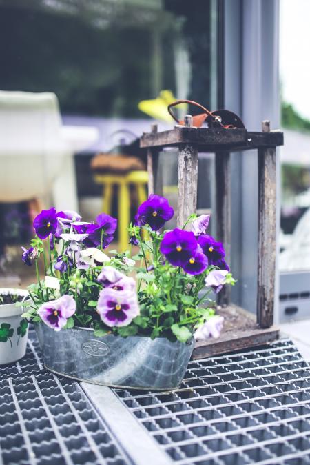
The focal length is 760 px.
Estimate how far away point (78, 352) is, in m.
1.14
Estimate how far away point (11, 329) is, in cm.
121.0
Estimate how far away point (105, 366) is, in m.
1.13
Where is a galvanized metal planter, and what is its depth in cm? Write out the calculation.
Position in the image: (114, 358)
Endpoints: (41, 348), (186, 368)
Apparent size = sqrt((186 - 41)^2 + (368 - 348)^2) = 146 px
Actual size ≈ 21.5 cm
Depth = focal length * actual size / apparent size = 760 * 21.5 / 146 = 111.9 cm
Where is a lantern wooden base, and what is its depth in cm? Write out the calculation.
Position in the image: (235, 333)
Endpoints: (193, 349), (275, 326)
Apparent size = sqrt((275 - 193)^2 + (349 - 326)^2) = 85 px
Actual size ≈ 14.6 cm
Depth = focal length * actual size / apparent size = 760 * 14.6 / 85 = 130.5 cm
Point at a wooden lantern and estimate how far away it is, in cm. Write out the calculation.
Position in the image: (187, 204)
Endpoints: (189, 115), (257, 343)
Apparent size = sqrt((257 - 189)^2 + (343 - 115)^2) = 238 px
Actual size ≈ 40.2 cm
Depth = focal length * actual size / apparent size = 760 * 40.2 / 238 = 128.4 cm
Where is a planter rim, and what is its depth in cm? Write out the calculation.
Position in the image: (116, 335)
Endpoints: (34, 324), (191, 342)
Apparent size = sqrt((191 - 34)^2 + (342 - 324)^2) = 158 px
Actual size ≈ 23.3 cm
Depth = focal length * actual size / apparent size = 760 * 23.3 / 158 = 112.1 cm
